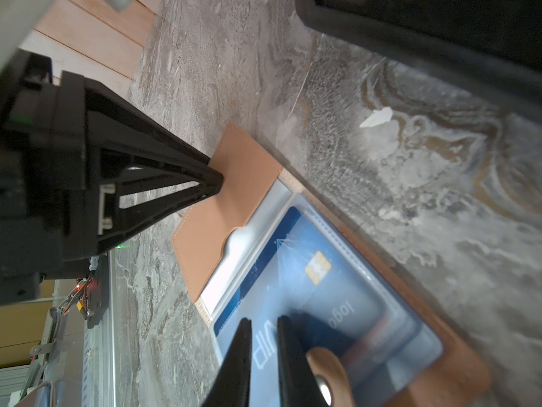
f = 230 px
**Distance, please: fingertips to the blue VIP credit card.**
28mm

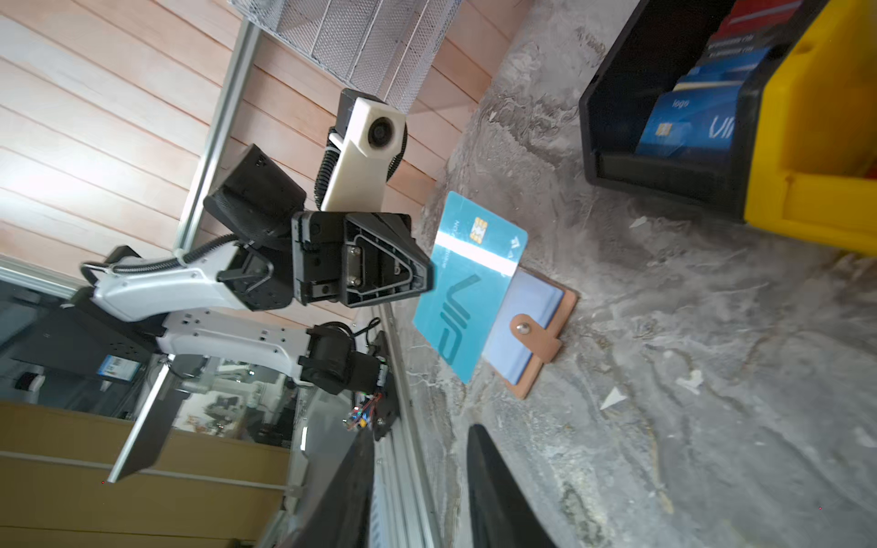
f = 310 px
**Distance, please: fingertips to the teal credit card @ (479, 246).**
89mm

